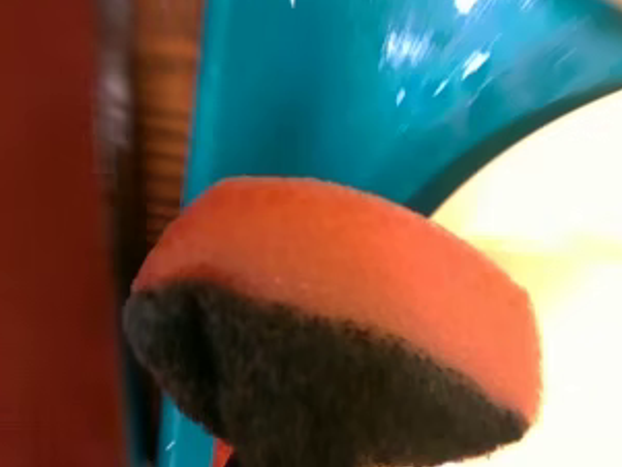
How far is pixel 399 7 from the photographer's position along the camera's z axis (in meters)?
0.171

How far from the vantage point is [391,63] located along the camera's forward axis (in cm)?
17.4

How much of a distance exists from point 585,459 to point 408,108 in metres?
0.109

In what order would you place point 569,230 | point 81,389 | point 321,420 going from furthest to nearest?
point 81,389
point 569,230
point 321,420

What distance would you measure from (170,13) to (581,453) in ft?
0.533

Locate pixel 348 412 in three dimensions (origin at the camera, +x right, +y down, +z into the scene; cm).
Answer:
(0.4, 2.1, 7.9)

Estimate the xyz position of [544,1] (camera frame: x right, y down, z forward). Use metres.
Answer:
(0.057, -0.057, 0.168)

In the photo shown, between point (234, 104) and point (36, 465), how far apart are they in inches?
5.00

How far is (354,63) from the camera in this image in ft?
0.573

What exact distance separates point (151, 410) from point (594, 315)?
12.6 cm

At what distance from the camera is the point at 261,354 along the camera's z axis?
79 mm

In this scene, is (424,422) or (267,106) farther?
(267,106)

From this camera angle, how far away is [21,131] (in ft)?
0.590

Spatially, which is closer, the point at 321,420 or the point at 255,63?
the point at 321,420

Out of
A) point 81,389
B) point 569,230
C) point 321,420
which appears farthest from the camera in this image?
point 81,389

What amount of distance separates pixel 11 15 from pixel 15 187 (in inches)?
1.79

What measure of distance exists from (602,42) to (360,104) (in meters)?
0.061

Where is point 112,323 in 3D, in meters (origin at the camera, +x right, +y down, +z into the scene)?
(-0.057, 0.026, 0.191)

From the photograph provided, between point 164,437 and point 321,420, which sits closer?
point 321,420

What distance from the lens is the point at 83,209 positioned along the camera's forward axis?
0.184m

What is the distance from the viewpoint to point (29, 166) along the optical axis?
18.2 centimetres

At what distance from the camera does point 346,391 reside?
79 millimetres

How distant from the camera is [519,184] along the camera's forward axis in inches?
6.66
